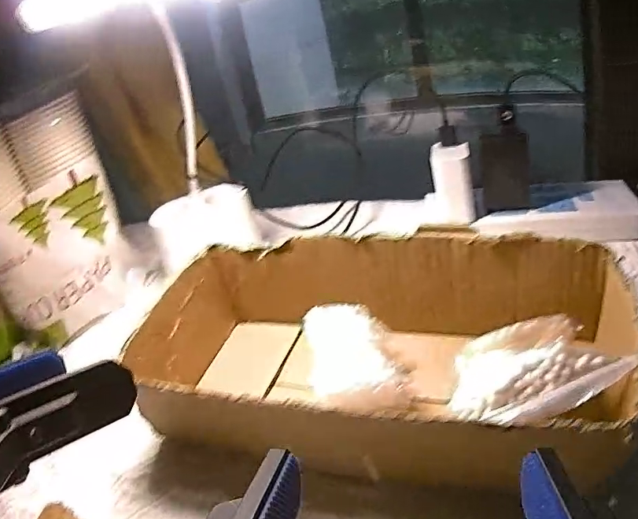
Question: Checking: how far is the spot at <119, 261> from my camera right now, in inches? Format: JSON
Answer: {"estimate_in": 17.2}

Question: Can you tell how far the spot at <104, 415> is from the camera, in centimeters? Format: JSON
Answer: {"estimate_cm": 13.0}

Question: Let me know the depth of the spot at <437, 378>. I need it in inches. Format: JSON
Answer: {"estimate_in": 10.5}

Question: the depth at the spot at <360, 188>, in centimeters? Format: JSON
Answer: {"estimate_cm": 56.7}

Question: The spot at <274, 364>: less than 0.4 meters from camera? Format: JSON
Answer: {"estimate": true}

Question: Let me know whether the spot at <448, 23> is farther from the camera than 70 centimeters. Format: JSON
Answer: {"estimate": false}

